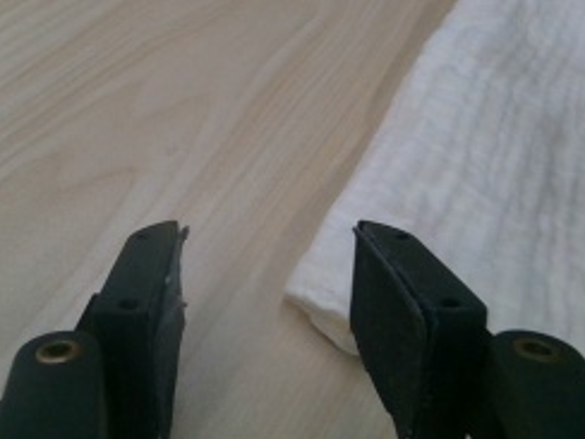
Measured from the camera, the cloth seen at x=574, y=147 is 207 millimetres away.
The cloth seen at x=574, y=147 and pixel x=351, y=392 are 132 millimetres apart.
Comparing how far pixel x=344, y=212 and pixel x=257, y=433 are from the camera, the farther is pixel x=344, y=212.
